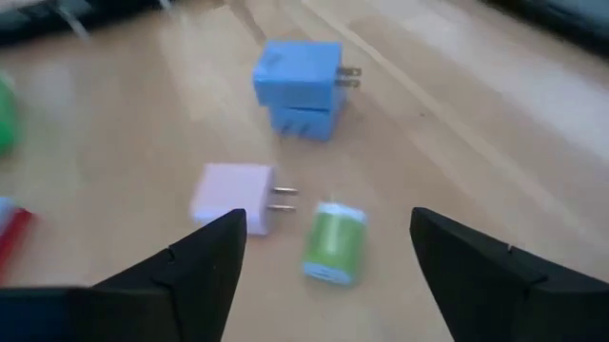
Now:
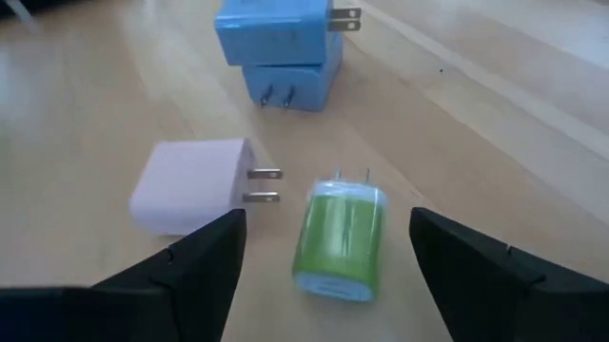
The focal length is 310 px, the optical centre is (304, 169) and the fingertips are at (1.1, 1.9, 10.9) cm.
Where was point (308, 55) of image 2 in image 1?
[319, 103]
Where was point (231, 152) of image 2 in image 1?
[260, 176]
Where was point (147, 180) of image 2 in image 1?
[203, 193]
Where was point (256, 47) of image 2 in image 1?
[281, 95]
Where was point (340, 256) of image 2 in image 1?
[332, 254]
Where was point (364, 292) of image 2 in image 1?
[346, 278]
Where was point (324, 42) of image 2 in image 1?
[331, 95]
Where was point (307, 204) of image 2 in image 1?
[313, 217]
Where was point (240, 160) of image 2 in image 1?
[267, 182]
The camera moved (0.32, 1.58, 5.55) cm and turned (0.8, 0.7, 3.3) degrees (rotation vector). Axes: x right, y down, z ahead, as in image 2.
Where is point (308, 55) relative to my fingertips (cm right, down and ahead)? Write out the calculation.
In image 1: (319, 103)
Lens distortion: small
With the camera's turn undone = (319, 103) rotated by (-0.8, -0.7, -3.3) degrees = (311, 107)
Shift in y = 107 - 55 = 52 px
Pixels from centre = 107 - 169 = -62 px
Depth = (focal length · move down - pixels from centre · move ahead) / shift = (310 · 1.58 - (-62) · 5.55) / 52 = (489.8 - (-344.1)) / 52 = 833.9 / 52 = 16.0 cm
Right of the camera = (x - centre x) · depth / focal length = (308 - 304) · 16.0 / 310 = 0.2 cm
Down from the camera = (y - centre y) · depth / focal length = (55 - 169) · 16.0 / 310 = -5.9 cm
Offset = (right, down, depth) - fingertips = (0.2, -5.9, 16.0) - (1.1, 1.9, 10.9) = (-0.9, -7.8, 5.1) cm
Is that point where the fingertips would close? no
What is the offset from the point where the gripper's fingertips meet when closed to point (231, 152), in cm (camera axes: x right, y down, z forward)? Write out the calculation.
In image 1: (260, 176)
Lens distortion: small
With the camera's turn undone = (260, 176) rotated by (-0.8, -0.7, -3.3) degrees = (257, 183)
Shift in y = 183 - 152 = 31 px
Pixels from centre = 183 - 169 = 14 px
Depth = (focal length · move down - pixels from centre · move ahead) / shift = (310 · 1.58 - 14 · 5.55) / 31 = (489.8 - 77.7) / 31 = 412.1 / 31 = 13.3 cm
Right of the camera = (x - centre x) · depth / focal length = (231 - 304) · 13.3 / 310 = -3.1 cm
Down from the camera = (y - centre y) · depth / focal length = (152 - 169) · 13.3 / 310 = -0.7 cm
Offset = (right, down, depth) - fingertips = (-3.1, -0.7, 13.3) - (1.1, 1.9, 10.9) = (-4.2, -2.6, 2.4) cm
Is that point where the fingertips would close? no
